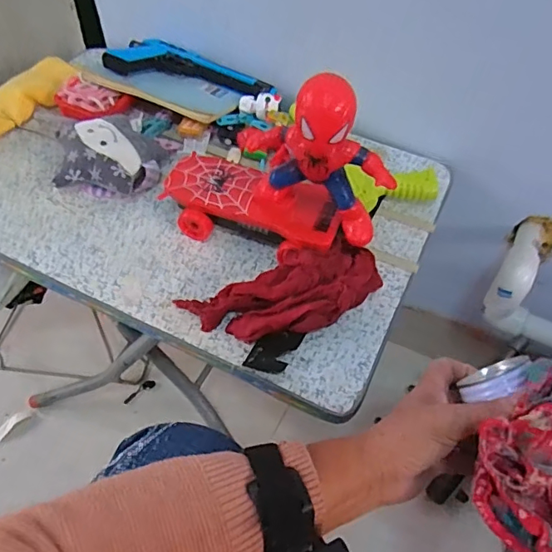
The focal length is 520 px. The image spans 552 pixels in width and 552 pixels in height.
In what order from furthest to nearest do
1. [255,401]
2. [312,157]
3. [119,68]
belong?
[255,401], [119,68], [312,157]

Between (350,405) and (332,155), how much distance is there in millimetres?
222

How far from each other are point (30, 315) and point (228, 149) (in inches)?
23.99

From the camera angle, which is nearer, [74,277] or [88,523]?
[88,523]

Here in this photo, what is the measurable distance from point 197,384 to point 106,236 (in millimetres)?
317

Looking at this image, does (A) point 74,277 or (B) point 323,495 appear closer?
(B) point 323,495

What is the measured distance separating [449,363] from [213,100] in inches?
18.75

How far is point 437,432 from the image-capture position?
1.151 feet

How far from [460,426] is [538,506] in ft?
0.208

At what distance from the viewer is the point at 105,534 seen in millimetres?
281

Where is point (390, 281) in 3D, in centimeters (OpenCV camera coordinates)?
(12.2, 0.6, 55.0)

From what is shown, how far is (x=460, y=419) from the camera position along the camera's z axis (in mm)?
353

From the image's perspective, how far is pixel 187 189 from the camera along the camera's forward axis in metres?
0.553

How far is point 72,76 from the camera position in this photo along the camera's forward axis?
701mm

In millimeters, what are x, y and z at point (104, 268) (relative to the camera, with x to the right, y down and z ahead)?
(-180, -7, 542)

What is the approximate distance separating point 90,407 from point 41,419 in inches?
3.17

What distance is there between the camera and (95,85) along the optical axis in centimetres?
69.0

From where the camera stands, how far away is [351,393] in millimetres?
465

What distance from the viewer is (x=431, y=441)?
1.155 feet

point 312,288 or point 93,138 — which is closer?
point 312,288

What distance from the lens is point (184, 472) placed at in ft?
1.063

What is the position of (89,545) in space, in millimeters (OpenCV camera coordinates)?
(-100, 145, 276)

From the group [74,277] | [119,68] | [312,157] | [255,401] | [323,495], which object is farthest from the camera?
[255,401]
